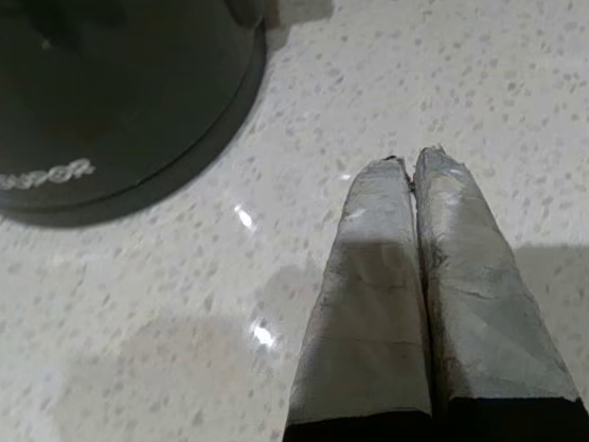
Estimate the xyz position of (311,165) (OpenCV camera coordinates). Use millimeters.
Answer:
(7, -20, 244)

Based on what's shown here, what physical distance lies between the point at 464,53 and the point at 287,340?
0.404 feet

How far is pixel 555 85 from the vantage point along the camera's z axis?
237 mm

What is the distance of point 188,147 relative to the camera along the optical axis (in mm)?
239

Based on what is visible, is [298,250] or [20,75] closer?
[20,75]

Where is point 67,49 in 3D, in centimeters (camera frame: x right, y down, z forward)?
(-6.0, -4.6, 18.8)

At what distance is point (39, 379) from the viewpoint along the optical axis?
0.759 ft

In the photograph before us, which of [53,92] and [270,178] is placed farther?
[270,178]

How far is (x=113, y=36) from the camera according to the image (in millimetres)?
193

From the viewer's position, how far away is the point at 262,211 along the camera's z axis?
0.789 feet

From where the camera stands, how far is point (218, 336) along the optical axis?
22.5cm

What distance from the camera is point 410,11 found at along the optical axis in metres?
0.263

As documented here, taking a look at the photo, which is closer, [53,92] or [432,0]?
[53,92]

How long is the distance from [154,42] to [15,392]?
0.399 feet

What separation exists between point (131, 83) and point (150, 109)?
13 mm

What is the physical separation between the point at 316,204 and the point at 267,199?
17 mm

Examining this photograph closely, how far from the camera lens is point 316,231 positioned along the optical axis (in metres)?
0.234

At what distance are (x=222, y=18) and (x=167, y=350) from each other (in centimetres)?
10.8

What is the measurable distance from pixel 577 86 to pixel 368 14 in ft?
0.277

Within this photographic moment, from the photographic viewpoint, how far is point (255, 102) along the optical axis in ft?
0.853

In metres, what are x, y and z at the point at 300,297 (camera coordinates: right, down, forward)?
(0.002, 0.025, 0.226)
